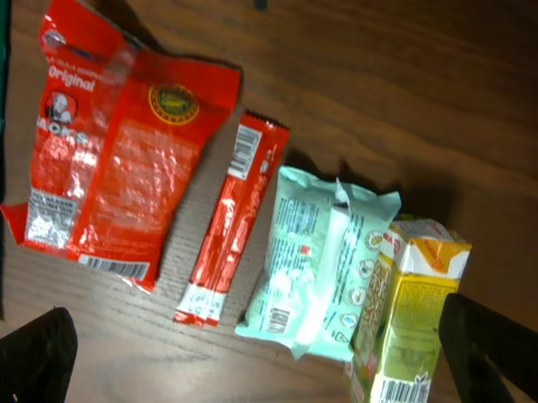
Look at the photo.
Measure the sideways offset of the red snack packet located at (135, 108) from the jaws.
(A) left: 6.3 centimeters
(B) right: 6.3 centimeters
A
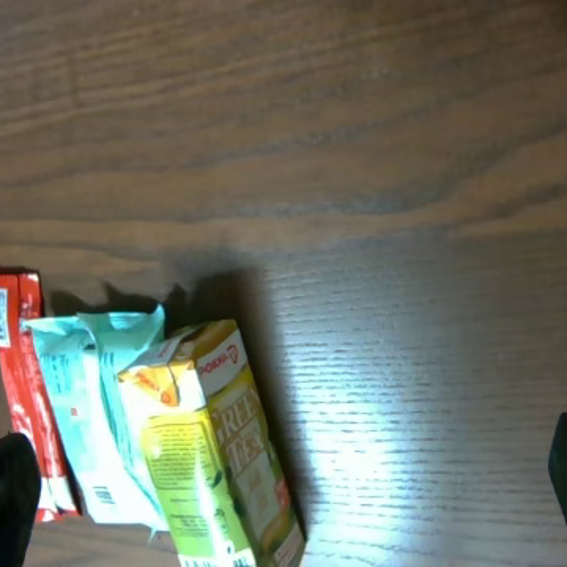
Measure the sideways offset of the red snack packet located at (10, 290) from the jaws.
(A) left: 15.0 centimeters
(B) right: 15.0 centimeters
A
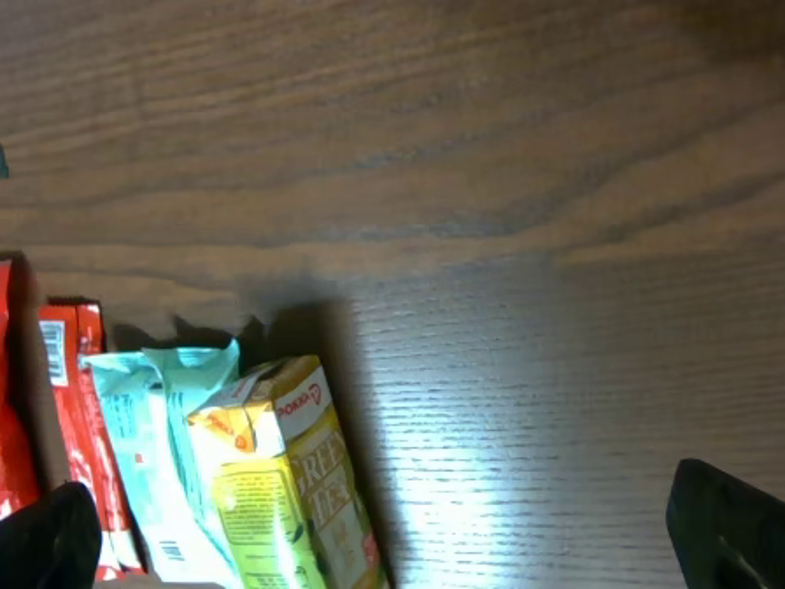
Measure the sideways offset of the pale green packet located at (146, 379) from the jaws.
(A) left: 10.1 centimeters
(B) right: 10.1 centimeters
A
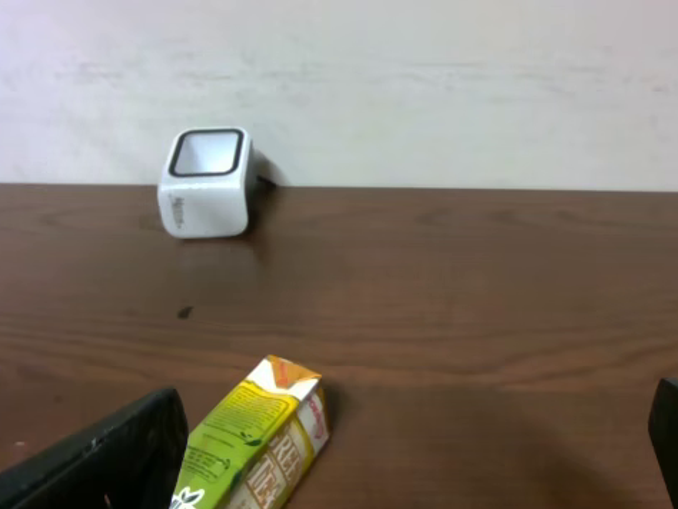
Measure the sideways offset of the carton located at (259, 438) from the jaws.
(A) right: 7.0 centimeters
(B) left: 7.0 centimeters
B
